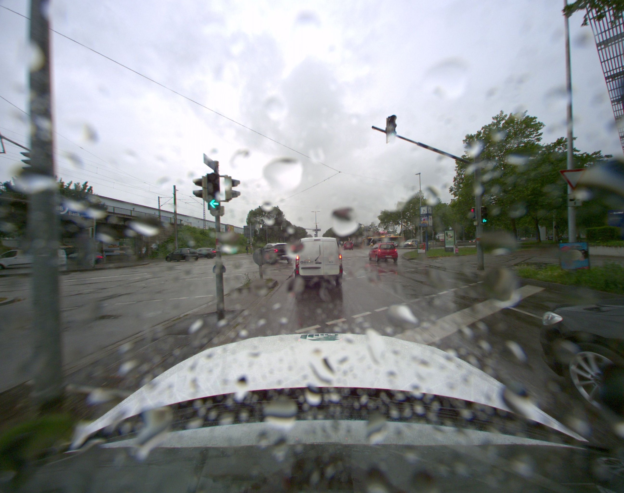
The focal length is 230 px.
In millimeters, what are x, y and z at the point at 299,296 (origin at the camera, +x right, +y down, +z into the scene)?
(-553, 1696, 7760)

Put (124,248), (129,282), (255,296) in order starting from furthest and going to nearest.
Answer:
1. (124,248)
2. (129,282)
3. (255,296)

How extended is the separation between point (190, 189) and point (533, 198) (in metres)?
35.1

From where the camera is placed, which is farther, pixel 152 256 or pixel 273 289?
pixel 152 256

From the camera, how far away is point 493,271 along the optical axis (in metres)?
11.0

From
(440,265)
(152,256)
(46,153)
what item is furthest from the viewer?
(152,256)

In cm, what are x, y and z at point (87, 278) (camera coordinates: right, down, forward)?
(-1284, 184, 1309)

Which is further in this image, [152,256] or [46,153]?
[152,256]

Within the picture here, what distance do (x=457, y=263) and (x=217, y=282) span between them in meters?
14.5

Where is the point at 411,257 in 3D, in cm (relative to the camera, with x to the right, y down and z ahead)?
(801, 103, 1968)

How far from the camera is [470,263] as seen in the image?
14.3 m

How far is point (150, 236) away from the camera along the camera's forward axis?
38.0 m

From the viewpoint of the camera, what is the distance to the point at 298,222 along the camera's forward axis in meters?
7.97

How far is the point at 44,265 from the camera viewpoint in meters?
2.09

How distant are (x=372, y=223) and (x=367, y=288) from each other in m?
70.4

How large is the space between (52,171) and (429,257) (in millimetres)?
21331

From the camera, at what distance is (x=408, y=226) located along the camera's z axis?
75634 mm

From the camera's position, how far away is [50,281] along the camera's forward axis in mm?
2099

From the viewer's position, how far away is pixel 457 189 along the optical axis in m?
36.5

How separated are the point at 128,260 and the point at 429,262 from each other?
133ft

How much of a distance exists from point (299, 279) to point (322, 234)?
1.69 m

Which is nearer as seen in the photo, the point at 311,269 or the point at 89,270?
the point at 311,269

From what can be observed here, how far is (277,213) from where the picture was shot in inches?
2570
